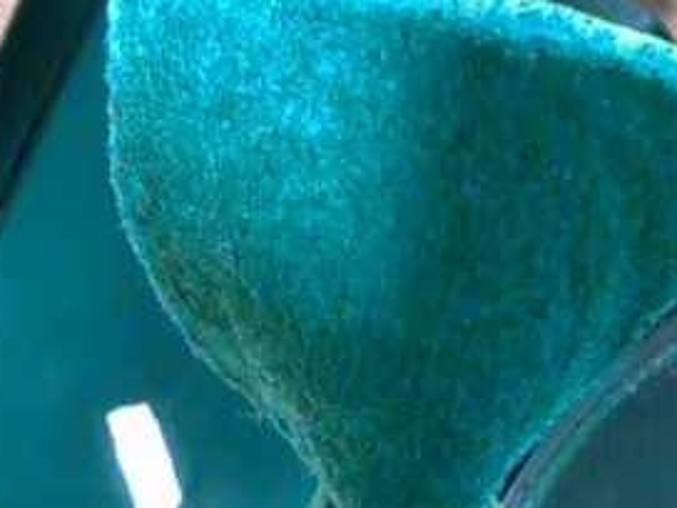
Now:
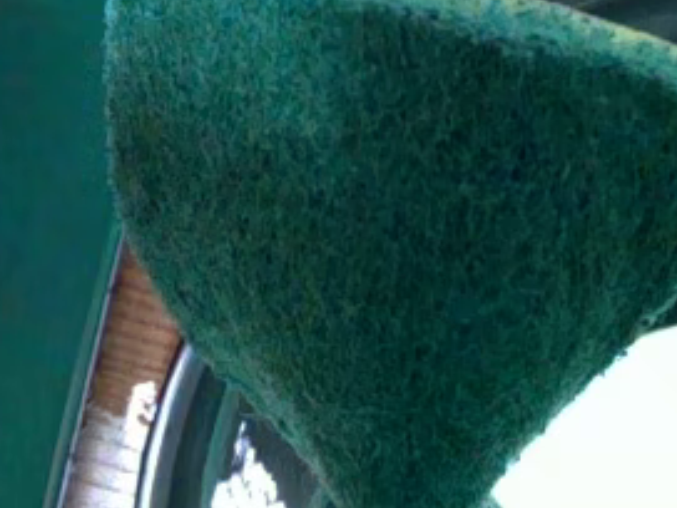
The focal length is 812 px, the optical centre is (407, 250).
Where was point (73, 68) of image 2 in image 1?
hidden
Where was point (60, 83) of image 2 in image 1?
hidden
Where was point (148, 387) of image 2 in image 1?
hidden
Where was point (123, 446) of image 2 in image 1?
out of view
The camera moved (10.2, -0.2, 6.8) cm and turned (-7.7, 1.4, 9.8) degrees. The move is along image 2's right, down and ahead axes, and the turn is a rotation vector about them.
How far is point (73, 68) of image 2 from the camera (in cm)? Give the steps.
Same point in image 1: hidden, so can't triangulate
Depth: about 20.9 cm
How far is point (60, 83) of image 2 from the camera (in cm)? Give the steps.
Same point in image 1: hidden, so can't triangulate
Depth: about 20.9 cm
